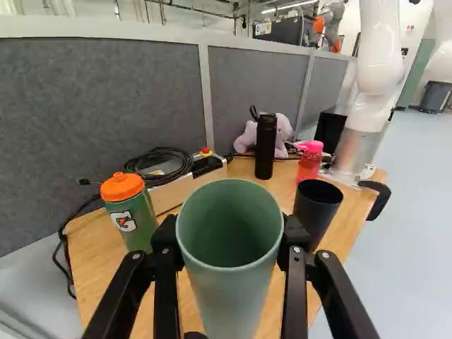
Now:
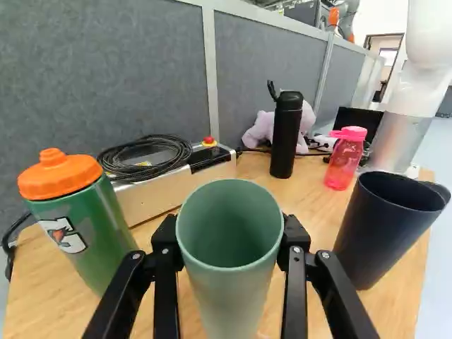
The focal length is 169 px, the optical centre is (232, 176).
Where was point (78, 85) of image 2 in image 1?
[106, 114]
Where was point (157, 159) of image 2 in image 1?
[166, 167]
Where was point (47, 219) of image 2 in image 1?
[118, 212]
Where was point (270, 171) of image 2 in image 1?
[255, 174]
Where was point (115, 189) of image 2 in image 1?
hidden
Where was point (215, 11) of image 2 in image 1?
[208, 46]
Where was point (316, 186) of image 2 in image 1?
[291, 186]
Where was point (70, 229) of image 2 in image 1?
[129, 217]
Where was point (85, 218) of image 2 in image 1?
[137, 211]
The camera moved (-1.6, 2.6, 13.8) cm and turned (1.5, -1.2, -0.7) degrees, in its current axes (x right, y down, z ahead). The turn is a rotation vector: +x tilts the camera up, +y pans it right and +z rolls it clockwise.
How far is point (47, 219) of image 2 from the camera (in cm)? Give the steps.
Same point in image 1: (118, 212)
Lens distortion: too large to triangulate
Estimated depth ≈ 15.7 cm
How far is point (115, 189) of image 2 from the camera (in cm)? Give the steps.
Same point in image 1: hidden, so can't triangulate
Estimated depth ≈ 30.3 cm
